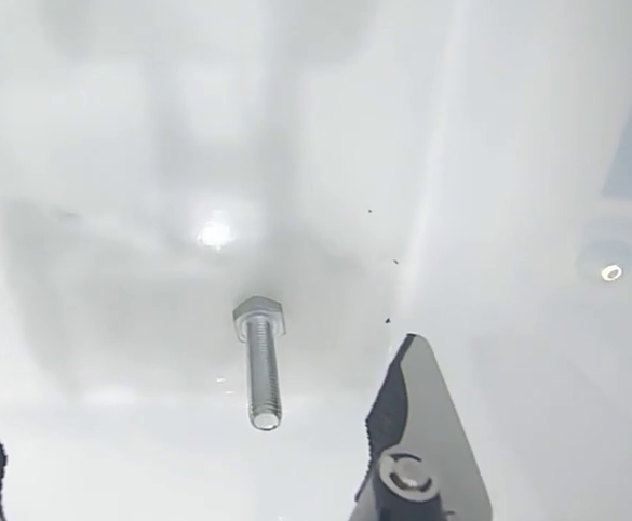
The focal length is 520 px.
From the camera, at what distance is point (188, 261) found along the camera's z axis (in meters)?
0.140

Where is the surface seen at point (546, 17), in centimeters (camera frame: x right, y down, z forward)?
(4.5, -4.8, 12.3)

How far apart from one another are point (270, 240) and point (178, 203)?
2.6cm

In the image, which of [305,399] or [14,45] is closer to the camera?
[14,45]

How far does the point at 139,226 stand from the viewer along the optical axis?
0.435 ft

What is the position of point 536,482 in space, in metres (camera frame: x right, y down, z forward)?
(0.082, 0.083, 0.210)

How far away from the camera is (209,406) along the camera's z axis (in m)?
0.170

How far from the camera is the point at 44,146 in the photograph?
0.387ft

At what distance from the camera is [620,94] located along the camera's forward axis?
13.3cm

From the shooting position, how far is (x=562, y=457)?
20.3 centimetres

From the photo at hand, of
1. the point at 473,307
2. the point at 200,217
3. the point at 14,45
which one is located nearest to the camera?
the point at 14,45

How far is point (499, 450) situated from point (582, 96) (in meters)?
0.121

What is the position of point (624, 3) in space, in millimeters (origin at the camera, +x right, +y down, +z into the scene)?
(60, -50, 123)

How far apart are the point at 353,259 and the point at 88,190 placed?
0.072m

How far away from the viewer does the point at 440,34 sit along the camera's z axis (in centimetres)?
12.1

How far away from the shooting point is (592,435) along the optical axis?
0.197 meters

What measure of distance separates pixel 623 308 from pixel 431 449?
9.3 centimetres

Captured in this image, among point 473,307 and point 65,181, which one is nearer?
point 65,181

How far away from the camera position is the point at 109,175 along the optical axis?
0.409ft

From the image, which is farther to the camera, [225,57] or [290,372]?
[290,372]

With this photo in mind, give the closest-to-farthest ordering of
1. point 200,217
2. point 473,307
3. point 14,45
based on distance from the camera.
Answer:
point 14,45 < point 200,217 < point 473,307

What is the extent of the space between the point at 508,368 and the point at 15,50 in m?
0.162

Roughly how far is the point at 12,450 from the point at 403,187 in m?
0.166
